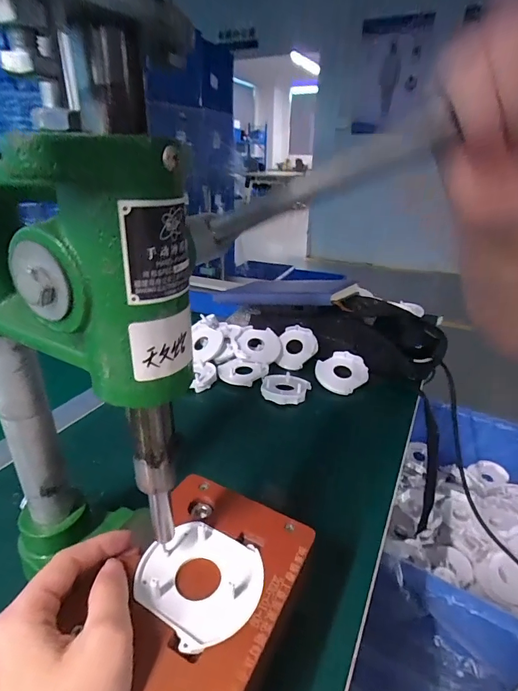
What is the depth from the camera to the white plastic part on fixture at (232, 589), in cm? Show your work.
Edges: (162, 622), (251, 546)
Physical size parallel to the image plane ≈ 6.6 cm
Size in the image = √((251 - 162)² + (622 - 546)²) = 117 px
Focal length ≈ 380 px
Distance from the camera = focal length · physical size / size in the image = 380 · 6.6 / 117 = 21.4 cm
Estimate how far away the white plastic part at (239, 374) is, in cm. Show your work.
Edges: (217, 366), (266, 375)
Physical size parallel to the image plane ≈ 6.9 cm
Size in the image = √((266 - 217)² + (375 - 366)²) = 50 px
Distance from the camera = focal length · physical size / size in the image = 380 · 6.9 / 50 = 52.4 cm
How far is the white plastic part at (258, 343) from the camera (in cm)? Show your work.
Edges: (237, 345), (281, 345)
Physical size parallel to the image plane ≈ 6.4 cm
Size in the image = 281 - 237 = 44 px
Distance from the camera = focal length · physical size / size in the image = 380 · 6.4 / 44 = 55.3 cm
